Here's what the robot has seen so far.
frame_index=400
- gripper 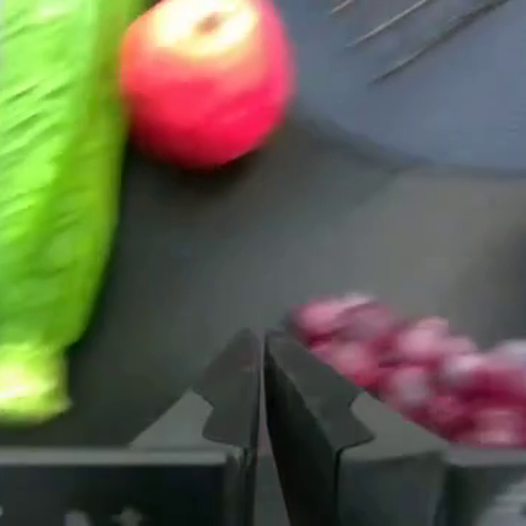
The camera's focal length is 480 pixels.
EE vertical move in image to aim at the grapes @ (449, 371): Down
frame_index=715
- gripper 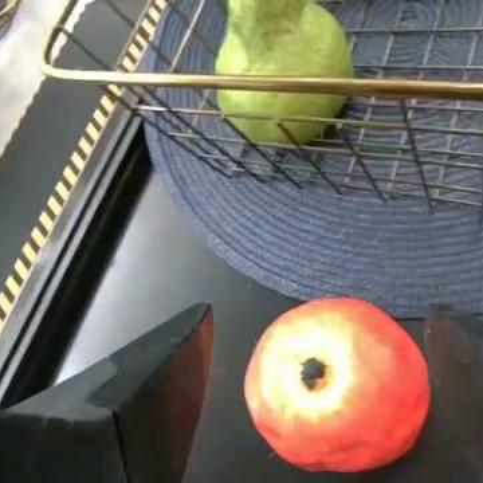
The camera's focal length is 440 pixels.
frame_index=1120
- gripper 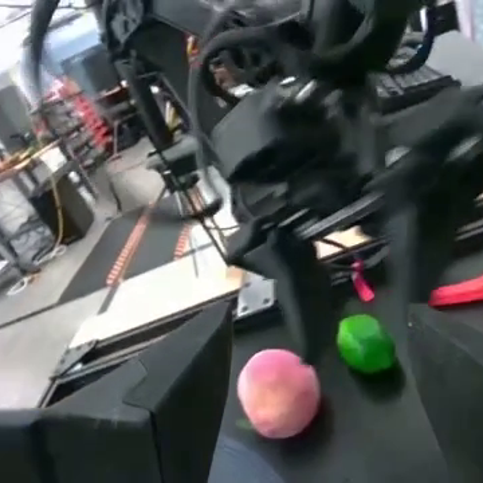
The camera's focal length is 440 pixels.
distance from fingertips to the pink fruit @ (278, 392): 28.3 cm
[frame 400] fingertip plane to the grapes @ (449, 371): 6.3 cm
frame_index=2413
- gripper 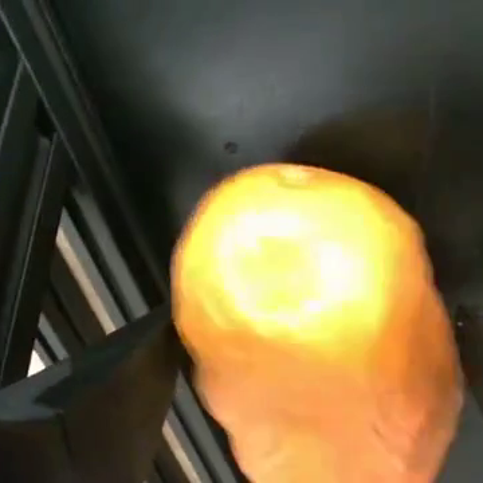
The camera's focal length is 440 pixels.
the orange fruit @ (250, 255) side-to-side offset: Left: 1.6 cm
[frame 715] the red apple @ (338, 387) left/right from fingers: Right: 1.0 cm
